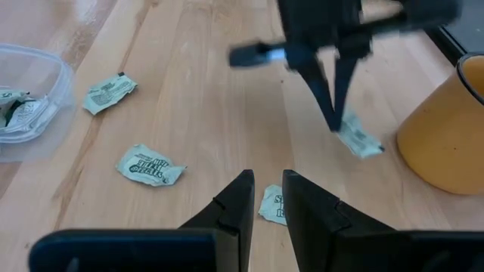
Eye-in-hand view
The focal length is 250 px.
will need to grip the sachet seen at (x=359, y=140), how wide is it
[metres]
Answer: 0.022m
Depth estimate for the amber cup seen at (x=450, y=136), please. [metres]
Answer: 0.208m
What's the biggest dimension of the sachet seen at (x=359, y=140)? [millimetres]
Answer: 41mm
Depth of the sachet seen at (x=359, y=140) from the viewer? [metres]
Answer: 0.221m
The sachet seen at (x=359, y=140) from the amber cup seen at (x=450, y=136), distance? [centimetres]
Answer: 7.4cm
